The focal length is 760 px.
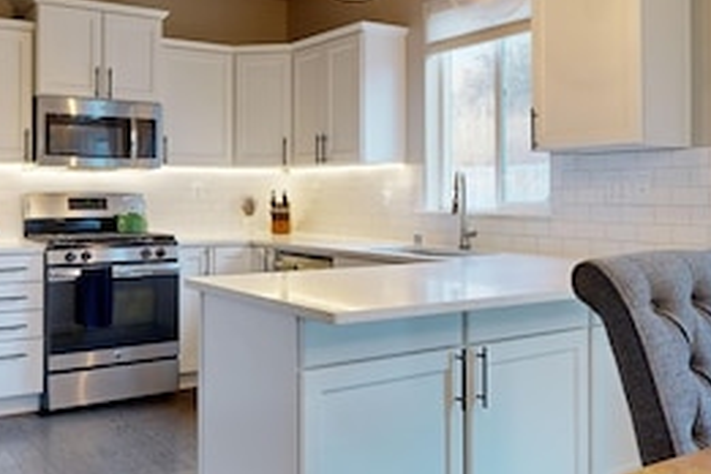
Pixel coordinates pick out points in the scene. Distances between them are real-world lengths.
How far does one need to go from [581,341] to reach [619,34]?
1252mm

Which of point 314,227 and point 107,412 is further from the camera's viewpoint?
point 314,227

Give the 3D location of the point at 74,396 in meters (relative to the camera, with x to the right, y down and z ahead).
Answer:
(-1.59, 0.88, 4.22)

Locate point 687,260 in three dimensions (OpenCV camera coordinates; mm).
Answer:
(639, 39, 1530)

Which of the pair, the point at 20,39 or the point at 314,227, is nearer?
the point at 20,39

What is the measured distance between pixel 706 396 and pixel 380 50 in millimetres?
3554

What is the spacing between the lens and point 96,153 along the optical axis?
14.8 feet

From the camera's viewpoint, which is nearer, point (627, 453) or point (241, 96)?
point (627, 453)

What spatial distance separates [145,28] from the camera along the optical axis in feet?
15.3

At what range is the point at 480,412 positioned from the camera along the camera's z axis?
2495 millimetres

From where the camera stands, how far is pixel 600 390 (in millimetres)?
2908

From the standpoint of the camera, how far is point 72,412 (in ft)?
13.9

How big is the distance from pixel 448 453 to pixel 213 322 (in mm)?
851

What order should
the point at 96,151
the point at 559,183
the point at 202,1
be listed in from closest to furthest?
the point at 559,183
the point at 96,151
the point at 202,1

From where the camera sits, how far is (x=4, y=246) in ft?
13.6

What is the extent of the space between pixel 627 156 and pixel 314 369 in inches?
79.3

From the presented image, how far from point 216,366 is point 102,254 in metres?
2.10

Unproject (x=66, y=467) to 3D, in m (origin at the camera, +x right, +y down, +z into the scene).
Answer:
(-1.30, 1.02, 3.37)

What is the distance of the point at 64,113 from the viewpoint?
4.37m

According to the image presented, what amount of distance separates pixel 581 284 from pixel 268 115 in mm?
4083

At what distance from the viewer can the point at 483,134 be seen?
4350mm

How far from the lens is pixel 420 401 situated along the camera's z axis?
2357 millimetres

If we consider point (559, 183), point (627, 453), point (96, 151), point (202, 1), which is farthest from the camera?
point (202, 1)
